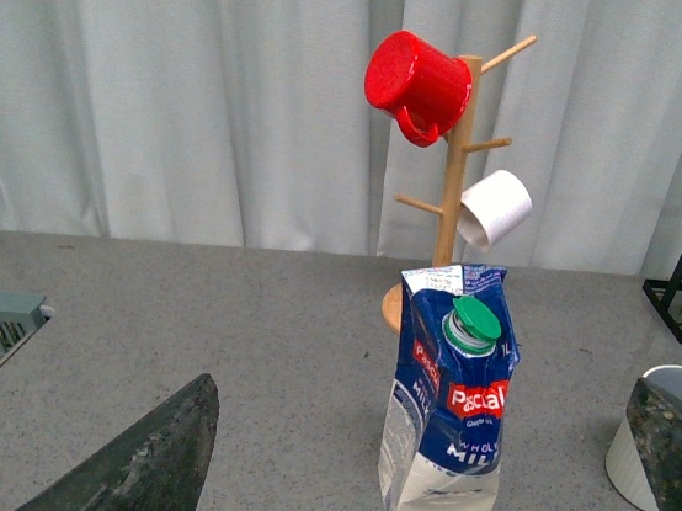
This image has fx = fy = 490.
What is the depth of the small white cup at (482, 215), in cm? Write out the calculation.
Physical size ~ 9.0 cm
Edges: (462, 234), (520, 181)
Size in pixels = sqrt((520 - 462)**2 + (234 - 181)**2) = 79 px
Distance = focal length * physical size / size in pixels = 490 * 9.0 / 79 = 55.8 cm
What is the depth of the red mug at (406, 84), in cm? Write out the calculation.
Physical size ~ 9.3 cm
Edges: (368, 65), (462, 114)
Size in pixels = sqrt((462 - 368)**2 + (114 - 65)**2) = 106 px
Distance = focal length * physical size / size in pixels = 490 * 9.3 / 106 = 43.0 cm
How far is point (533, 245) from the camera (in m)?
0.708
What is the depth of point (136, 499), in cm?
7.2
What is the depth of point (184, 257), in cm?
68.8
